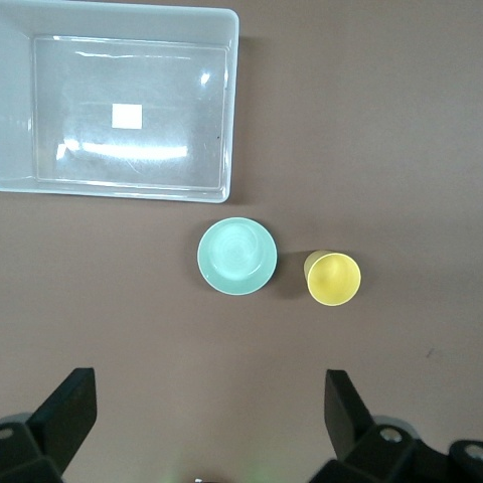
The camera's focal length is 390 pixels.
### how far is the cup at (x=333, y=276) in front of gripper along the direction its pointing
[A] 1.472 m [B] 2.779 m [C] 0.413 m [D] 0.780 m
C

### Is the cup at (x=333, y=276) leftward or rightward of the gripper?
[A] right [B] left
A

